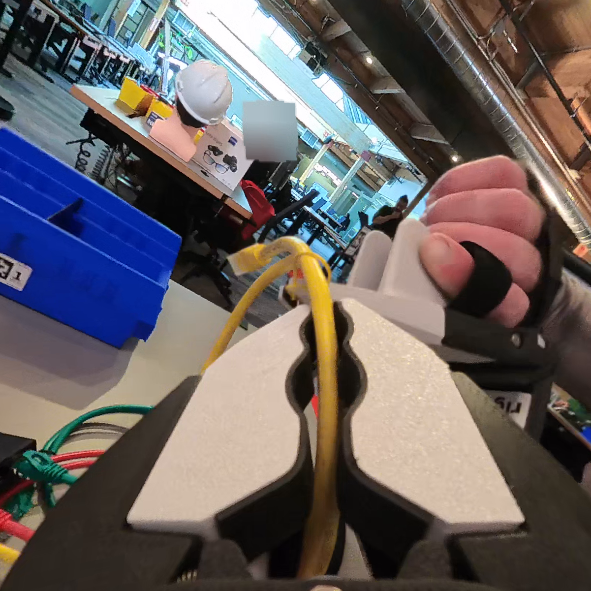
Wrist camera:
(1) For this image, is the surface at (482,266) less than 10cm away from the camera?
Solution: no
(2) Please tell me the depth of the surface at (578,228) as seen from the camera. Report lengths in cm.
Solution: about 458.3cm
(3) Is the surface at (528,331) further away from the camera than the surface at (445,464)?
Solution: yes
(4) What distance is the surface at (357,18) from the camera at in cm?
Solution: about 392.6cm
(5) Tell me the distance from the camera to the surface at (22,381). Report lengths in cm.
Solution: about 36.7cm
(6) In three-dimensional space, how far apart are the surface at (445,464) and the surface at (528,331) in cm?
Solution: about 12.6cm
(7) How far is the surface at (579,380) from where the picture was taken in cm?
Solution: about 37.4cm
